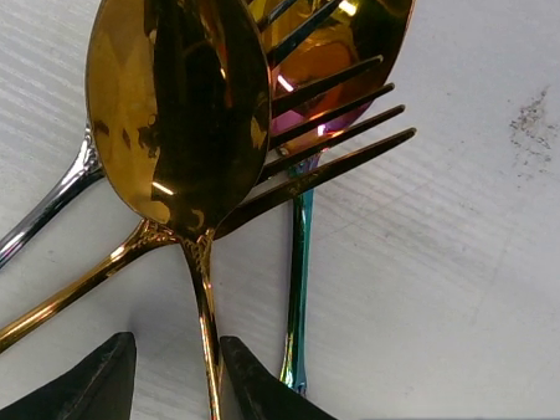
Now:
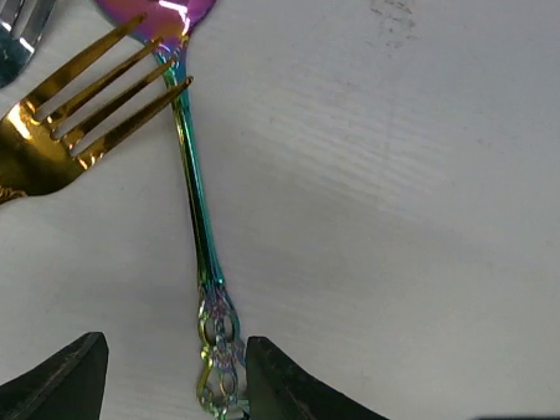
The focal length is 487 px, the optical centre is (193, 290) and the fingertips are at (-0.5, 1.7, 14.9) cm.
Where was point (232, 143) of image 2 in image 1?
[343, 253]
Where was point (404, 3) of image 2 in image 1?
[545, 138]
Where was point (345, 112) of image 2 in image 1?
[462, 235]
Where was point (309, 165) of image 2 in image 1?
[414, 282]
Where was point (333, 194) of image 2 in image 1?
[430, 311]
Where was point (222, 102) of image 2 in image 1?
[342, 212]
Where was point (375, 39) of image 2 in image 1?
[508, 169]
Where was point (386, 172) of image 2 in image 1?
[489, 296]
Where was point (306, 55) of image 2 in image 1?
[436, 176]
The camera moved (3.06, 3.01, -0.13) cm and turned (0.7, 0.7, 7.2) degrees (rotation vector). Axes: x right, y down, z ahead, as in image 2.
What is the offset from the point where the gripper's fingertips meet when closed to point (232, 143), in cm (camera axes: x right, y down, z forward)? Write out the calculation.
In image 1: (343, 253)
Lens distortion: small
Corrected for the turn = (343, 253) rotated by (-0.7, -0.7, -7.2) degrees = (331, 241)
Parallax in x = 331 - 232 = 99 px
Pixels from centre = 331 - 193 = 138 px
Depth = (focal length × move right - pixels from centre × move ahead) / parallax = (487 × 3.06 - 138 × (-0.13)) / 99 = (1490.22 - (-17.94)) / 99 = 1508.16 / 99 = 15.2 cm
Right of the camera = (x - centre x) × depth / focal length = (232 - 193) × 15.2 / 487 = 1.2 cm
Down from the camera = (y - centre y) × depth / focal length = (143 - 290) × 15.2 / 487 = -4.6 cm
From the fingertips = (right, down, depth) - fingertips = (1.2, -4.6, 15.2) - (-0.5, 1.7, 14.9) = (1.7, -6.3, 0.3) cm
Would the fingertips close on that exact spot? no
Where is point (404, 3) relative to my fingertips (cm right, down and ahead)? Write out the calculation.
In image 1: (545, 138)
Lens distortion: small
Corrected for the turn = (545, 138) rotated by (-0.7, -0.7, -7.2) degrees = (513, 104)
Parallax in x = 513 - 404 = 109 px
Pixels from centre = 513 - 193 = 320 px
Depth = (focal length × move right - pixels from centre × move ahead) / parallax = (487 × 3.06 - 320 × (-0.13)) / 109 = (1490.22 - (-41.6)) / 109 = 1531.82 / 109 = 14.1 cm
Right of the camera ≈ 6.1 cm
Down from the camera ≈ -8.5 cm
From the fingertips = (right, down, depth) - fingertips = (6.1, -8.5, 14.1) - (-0.5, 1.7, 14.9) = (6.6, -10.2, -0.8) cm
Would the fingertips close on that exact spot? no
